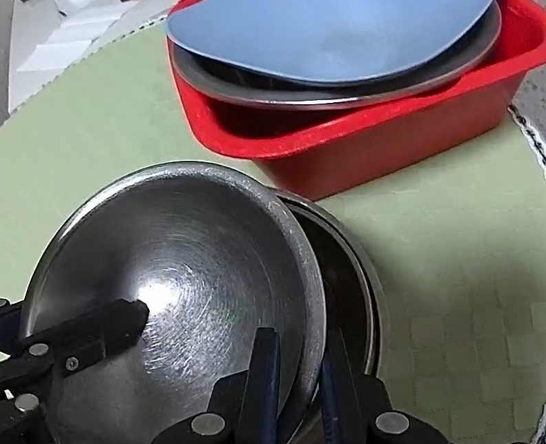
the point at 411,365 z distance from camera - 189 millimetres
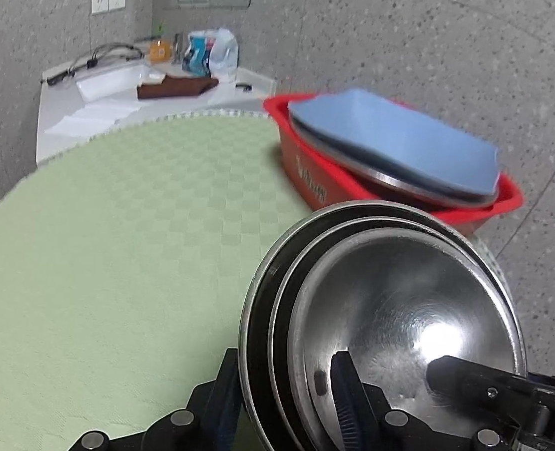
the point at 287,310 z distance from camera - 110 millimetres
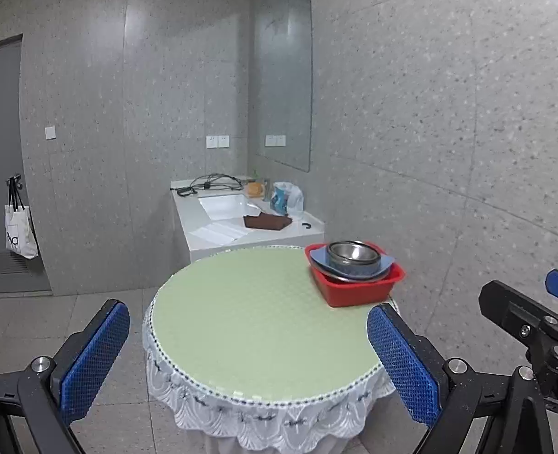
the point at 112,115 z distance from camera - 1553 millimetres
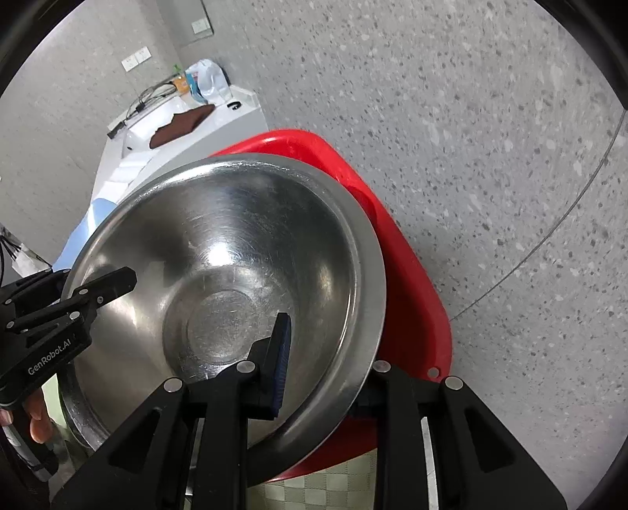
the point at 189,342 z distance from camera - 163 millimetres
